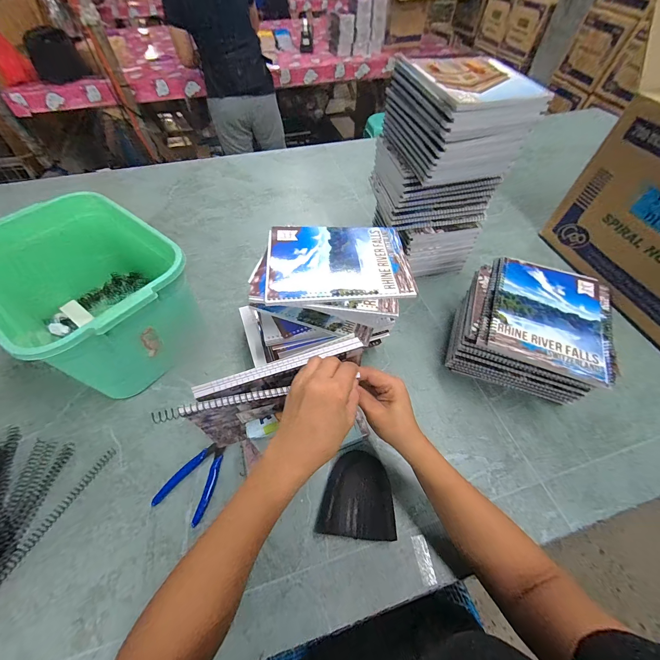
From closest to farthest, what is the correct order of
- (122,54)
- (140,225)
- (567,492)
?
1. (567,492)
2. (140,225)
3. (122,54)

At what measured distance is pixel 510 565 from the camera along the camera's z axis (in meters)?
0.313

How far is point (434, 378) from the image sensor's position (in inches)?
20.79

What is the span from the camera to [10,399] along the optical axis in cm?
51.0

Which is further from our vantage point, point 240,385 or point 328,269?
point 328,269

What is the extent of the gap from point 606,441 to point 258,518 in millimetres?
555

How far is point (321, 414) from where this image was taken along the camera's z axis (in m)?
0.264

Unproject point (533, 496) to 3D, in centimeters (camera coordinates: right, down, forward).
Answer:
(29.8, 24.4, 43.0)

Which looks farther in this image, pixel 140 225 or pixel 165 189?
pixel 165 189

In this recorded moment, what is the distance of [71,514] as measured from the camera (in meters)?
0.413

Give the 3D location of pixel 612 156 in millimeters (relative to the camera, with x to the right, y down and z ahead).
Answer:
(566, -346, 589)

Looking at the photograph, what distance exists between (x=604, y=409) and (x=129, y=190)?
1.269m

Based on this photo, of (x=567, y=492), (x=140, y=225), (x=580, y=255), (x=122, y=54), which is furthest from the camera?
(x=122, y=54)

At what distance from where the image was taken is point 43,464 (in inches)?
17.60

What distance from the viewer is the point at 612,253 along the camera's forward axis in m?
0.628

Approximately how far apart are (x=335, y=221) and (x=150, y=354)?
535 mm

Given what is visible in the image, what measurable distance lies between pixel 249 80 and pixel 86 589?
2082mm

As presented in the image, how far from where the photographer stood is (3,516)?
0.406 m

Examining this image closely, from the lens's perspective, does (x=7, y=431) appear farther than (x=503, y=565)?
Yes

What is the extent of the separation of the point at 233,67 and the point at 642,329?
6.668ft

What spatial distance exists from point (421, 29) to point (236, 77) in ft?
4.553

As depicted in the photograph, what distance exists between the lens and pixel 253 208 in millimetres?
847

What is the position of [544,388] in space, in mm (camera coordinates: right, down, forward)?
(350, 95, 481)
